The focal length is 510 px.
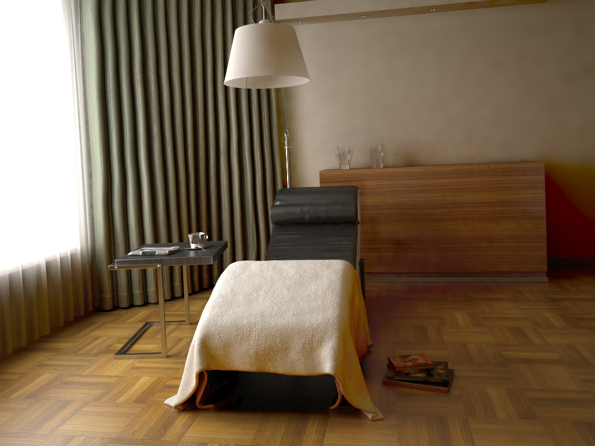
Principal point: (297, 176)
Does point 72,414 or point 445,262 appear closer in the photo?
point 72,414

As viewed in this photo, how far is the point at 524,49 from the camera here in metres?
4.18

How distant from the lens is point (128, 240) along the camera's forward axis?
3672 millimetres

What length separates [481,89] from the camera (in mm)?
4248

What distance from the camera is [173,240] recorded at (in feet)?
12.5

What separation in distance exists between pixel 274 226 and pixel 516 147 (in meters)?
2.19

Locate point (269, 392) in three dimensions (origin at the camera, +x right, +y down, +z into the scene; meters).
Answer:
(-0.12, 0.94, 2.22)

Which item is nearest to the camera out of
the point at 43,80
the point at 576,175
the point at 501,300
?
the point at 43,80

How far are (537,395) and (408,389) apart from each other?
52 centimetres

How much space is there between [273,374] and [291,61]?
150cm

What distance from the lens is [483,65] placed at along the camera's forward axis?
13.9 feet

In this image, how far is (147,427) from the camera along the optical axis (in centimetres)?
197

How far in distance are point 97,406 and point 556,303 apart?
9.03ft

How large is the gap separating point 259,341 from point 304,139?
2.70 m

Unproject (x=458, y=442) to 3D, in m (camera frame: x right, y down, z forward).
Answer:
(0.56, 0.92, 1.78)

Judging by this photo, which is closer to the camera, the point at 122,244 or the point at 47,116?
the point at 47,116

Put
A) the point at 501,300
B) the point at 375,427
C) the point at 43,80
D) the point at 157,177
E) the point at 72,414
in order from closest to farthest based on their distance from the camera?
the point at 375,427, the point at 72,414, the point at 43,80, the point at 501,300, the point at 157,177

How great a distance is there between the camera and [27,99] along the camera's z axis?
2.96 metres

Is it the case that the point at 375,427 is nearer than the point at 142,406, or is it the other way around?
the point at 375,427

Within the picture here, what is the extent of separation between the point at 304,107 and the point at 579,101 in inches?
88.0

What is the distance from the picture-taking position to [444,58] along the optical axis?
4.29 metres

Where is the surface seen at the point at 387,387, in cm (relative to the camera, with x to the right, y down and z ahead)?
(39, 91, 222)

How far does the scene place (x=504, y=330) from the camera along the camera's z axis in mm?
2847
